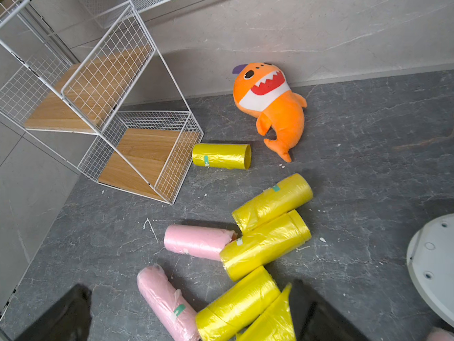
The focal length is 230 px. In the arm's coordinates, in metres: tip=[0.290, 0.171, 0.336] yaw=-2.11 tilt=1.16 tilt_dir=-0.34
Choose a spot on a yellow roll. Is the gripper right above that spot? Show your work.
Yellow roll: at (244, 302)
Where the gripper would land: (281, 333)
Gap right in the picture ≈ -0.046 m
Gap up in the picture ≈ 0.036 m
Picture right, in the arm's axes = (cos(yaw), sin(yaw)) = (cos(-2.11), sin(-2.11)) = (-0.513, -0.858)
Picture up, in the arm's axes = (-sin(yaw), cos(yaw)) = (0.858, -0.513)
Move = gap right × picture right + gap up × picture up = -0.046 × (-0.513, -0.858) + 0.036 × (0.858, -0.513) = (0.054, 0.021) m
Goal = tip + move = (0.290, 0.171) + (0.054, 0.021) = (0.344, 0.192) m
Length of the move = √(0.054² + 0.021²) = 0.058 m
Lined up (within 0.02 m)? 0.058 ≥ 0.02, so no
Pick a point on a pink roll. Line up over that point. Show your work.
Pink roll: at (174, 311)
Where the gripper would land: (281, 333)
Gap right in the picture ≈ -0.162 m
Gap up in the picture ≈ 0.029 m
Picture right, in the arm's axes = (cos(yaw), sin(yaw)) = (cos(-2.11), sin(-2.11)) = (-0.513, -0.858)
Picture up, in the arm's axes = (-sin(yaw), cos(yaw)) = (0.858, -0.513)
Move = gap right × picture right + gap up × picture up = -0.162 × (-0.513, -0.858) + 0.029 × (0.858, -0.513) = (0.108, 0.124) m
Goal = tip + move = (0.290, 0.171) + (0.108, 0.124) = (0.398, 0.295) m
Length of the move = √(0.108² + 0.124²) = 0.164 m
Lined up before the move (within 0.02 m)? 0.164 ≥ 0.02, so no
